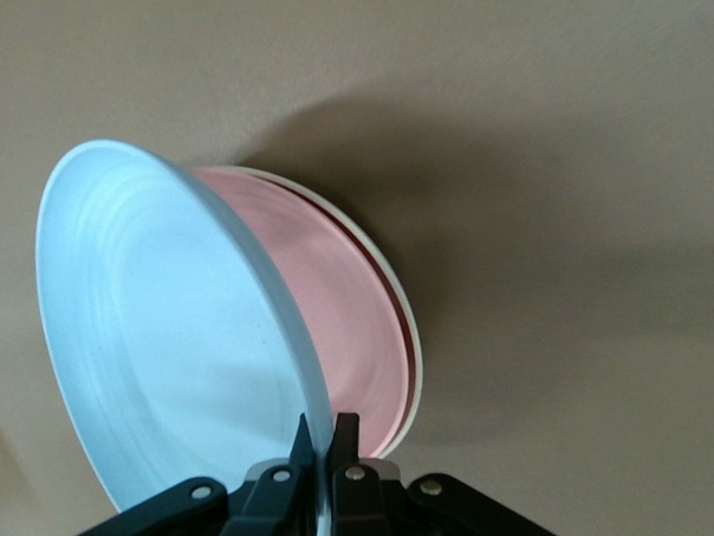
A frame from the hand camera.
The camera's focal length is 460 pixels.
### Depth reading at the blue plate at (168, 341)? (Unit: mm)
223

### Please determine whether the pink plate at (345, 317) is closer to the camera than the surface at (502, 511).
no

### Distance to the surface at (333, 188) exceeds distance to the surface at (125, 232) by how much? (Unit: mm)
40

### Say the depth of the beige plate at (411, 353). (Unit: mm)
230

